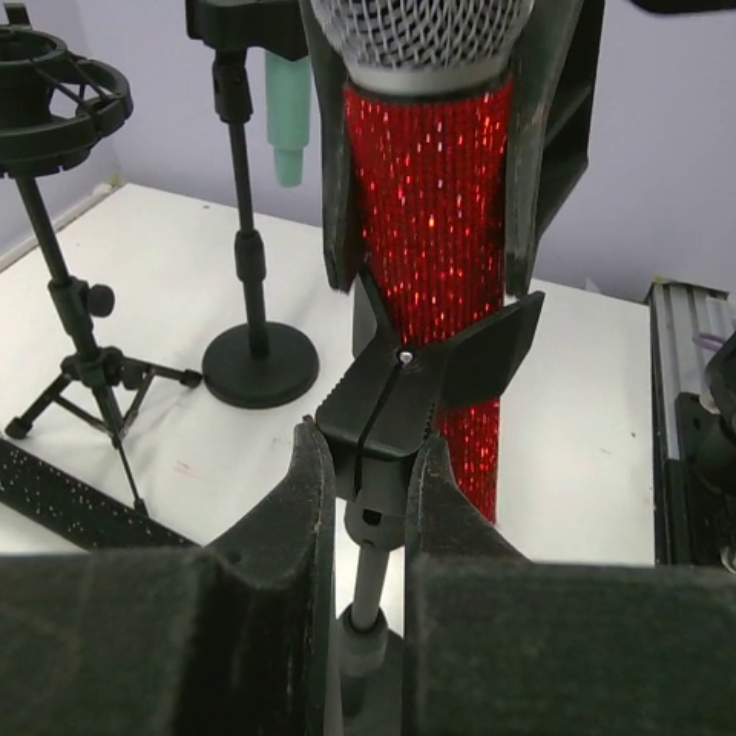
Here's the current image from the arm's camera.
does the gripper's pointing line pass within 51mm of the red mic at [430, 230]
Yes
How far am I from the clip at [423, 384], measured at the fingertips? Answer in millimeters. Just the number.
19
Please estimate how far the red mic at [430, 230] lies ahead of the gripper tips along its pointing axis. Answer in millimeters. Just the number.
38
